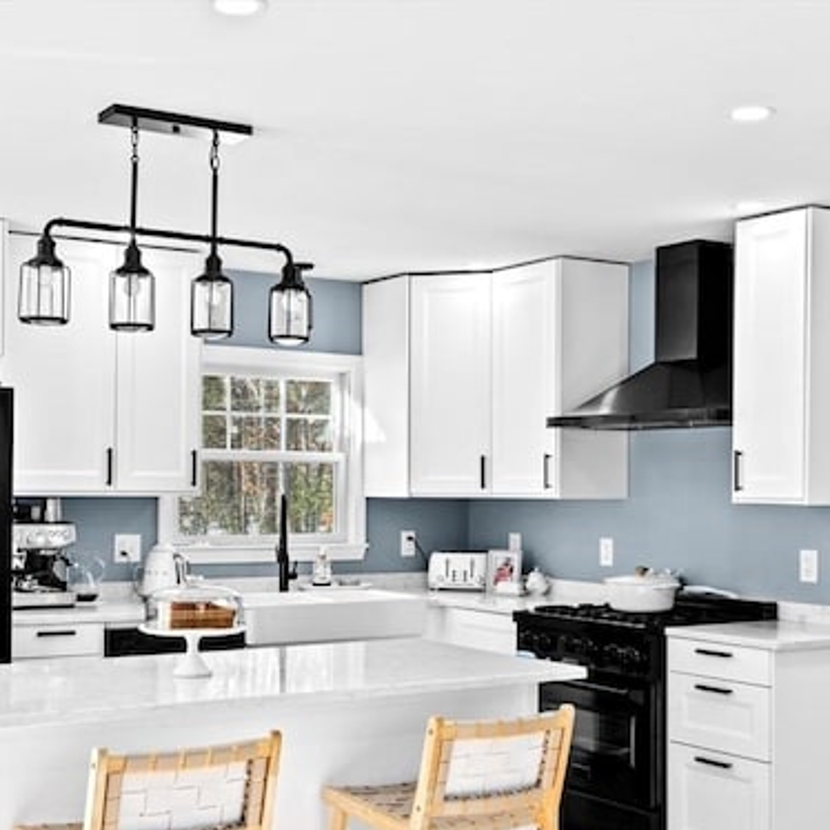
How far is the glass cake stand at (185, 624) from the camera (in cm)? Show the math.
Opposite edges: (138, 628), (246, 628)
Actual size ≈ 27.6 cm
Apparent size = 246 − 138 = 108 px
Focal length ≈ 1330 px
Depth = focal length × actual size / apparent size = 1330 × 27.6 / 108 = 339.9 cm
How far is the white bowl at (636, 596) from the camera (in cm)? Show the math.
Opposite edges: (604, 591), (677, 592)
Actual size ≈ 29.1 cm
Apparent size = √((677 − 604)² + (592 − 591)²) = 73 px
Depth = focal length × actual size / apparent size = 1330 × 29.1 / 73 = 530.2 cm
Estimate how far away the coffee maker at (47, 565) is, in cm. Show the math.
Opposite edges: (43, 521), (43, 607)
Actual size ≈ 34.8 cm
Apparent size = 607 − 521 = 86 px
Depth = focal length × actual size / apparent size = 1330 × 34.8 / 86 = 538.2 cm
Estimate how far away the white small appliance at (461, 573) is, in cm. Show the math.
Opposite edges: (427, 571), (488, 571)
Actual size ≈ 30.0 cm
Apparent size = 488 − 427 = 61 px
Depth = focal length × actual size / apparent size = 1330 × 30.0 / 61 = 654.1 cm
